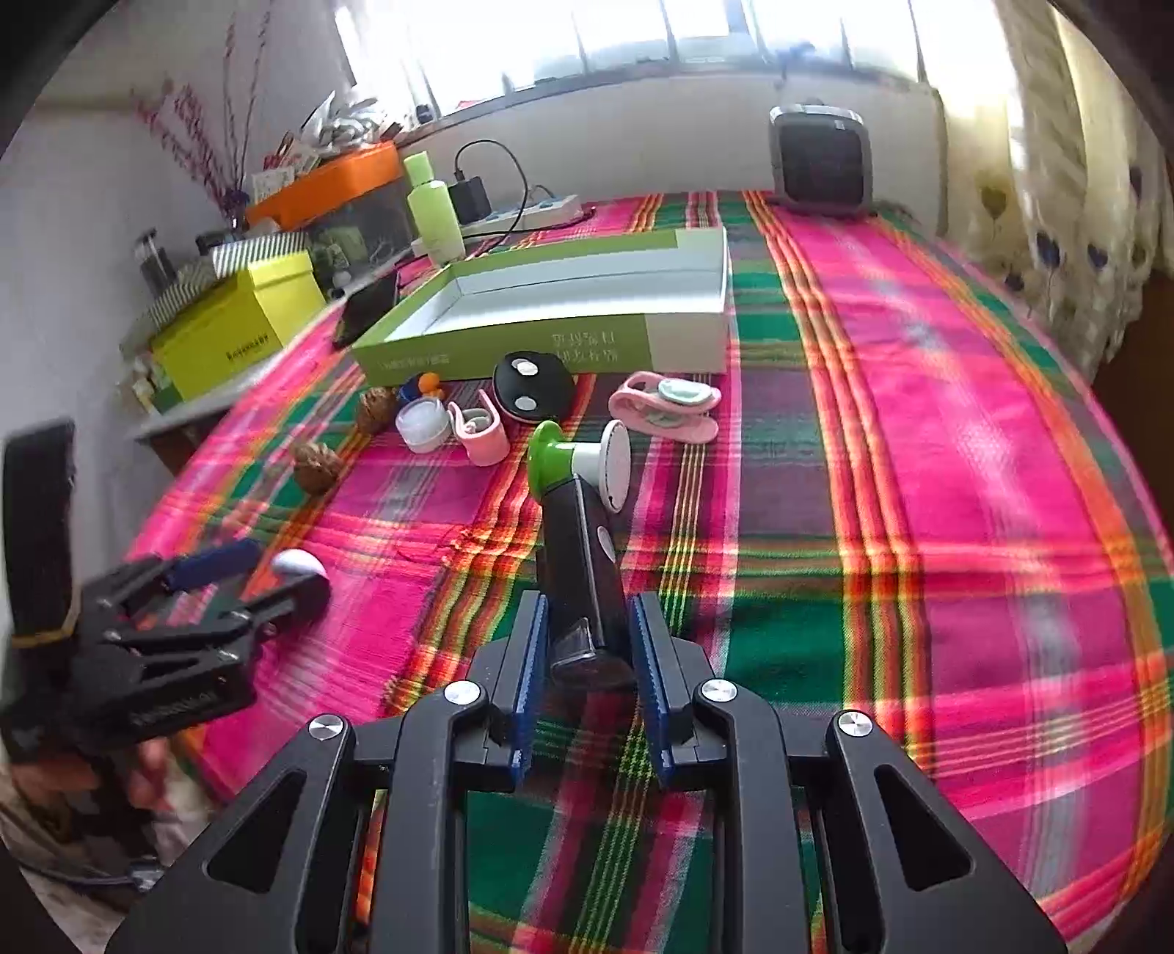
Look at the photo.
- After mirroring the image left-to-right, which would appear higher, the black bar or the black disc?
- The black disc
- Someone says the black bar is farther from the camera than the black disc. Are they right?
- No
